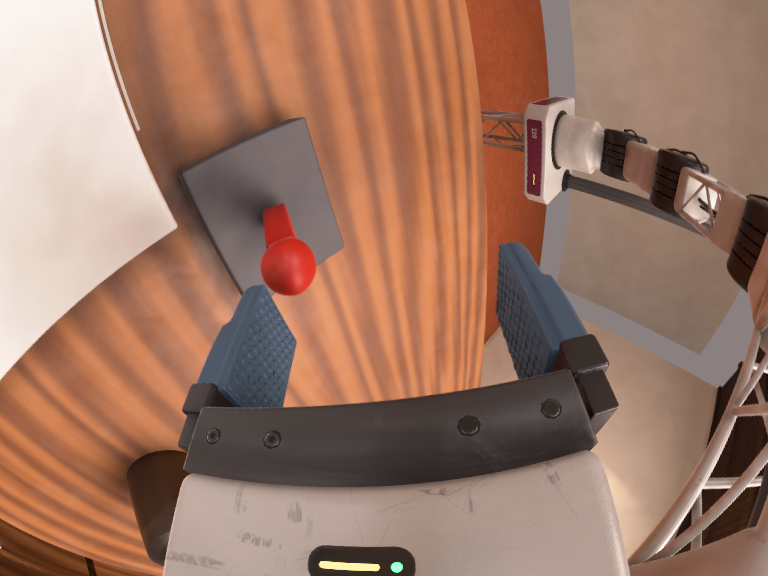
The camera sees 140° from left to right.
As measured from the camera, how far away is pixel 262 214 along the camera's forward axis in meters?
0.194

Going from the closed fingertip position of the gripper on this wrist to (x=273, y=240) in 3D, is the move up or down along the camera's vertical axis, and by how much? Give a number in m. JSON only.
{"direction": "up", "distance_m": 0.029}

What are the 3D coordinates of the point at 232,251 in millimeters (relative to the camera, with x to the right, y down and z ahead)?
(-99, -24, 189)

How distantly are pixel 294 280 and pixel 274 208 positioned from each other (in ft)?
0.253

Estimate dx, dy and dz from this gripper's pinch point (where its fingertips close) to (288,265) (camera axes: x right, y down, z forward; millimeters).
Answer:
(-42, -15, 1)

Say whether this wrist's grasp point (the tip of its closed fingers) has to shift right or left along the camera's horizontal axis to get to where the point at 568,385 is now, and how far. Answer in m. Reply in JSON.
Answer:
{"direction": "right", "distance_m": 0.039}

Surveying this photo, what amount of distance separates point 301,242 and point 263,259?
0.77 inches

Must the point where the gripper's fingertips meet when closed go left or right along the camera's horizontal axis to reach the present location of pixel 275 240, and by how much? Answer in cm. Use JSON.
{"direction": "left", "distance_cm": 5.6}

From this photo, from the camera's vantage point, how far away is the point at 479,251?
0.466 meters

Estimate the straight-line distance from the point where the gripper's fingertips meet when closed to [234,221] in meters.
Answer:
0.118

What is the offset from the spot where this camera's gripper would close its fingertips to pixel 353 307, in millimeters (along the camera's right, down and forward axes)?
(-32, 15, 193)

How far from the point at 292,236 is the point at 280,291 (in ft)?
0.101

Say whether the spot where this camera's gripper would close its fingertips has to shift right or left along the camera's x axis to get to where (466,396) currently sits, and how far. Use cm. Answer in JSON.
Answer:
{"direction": "right", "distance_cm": 1.7}

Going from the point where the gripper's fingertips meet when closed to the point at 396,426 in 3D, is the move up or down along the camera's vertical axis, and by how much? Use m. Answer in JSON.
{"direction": "down", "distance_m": 0.024}

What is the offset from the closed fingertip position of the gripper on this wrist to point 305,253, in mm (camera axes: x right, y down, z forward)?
(-36, -20, 8)

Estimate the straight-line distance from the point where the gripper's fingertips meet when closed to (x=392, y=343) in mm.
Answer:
275

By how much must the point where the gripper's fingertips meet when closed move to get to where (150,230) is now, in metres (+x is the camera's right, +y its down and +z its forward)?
(-0.126, -0.036, 0.003)

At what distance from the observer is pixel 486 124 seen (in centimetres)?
169.4

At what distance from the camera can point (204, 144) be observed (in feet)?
0.551

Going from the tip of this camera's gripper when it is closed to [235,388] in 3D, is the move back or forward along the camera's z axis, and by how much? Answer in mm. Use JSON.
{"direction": "back", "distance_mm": 40}
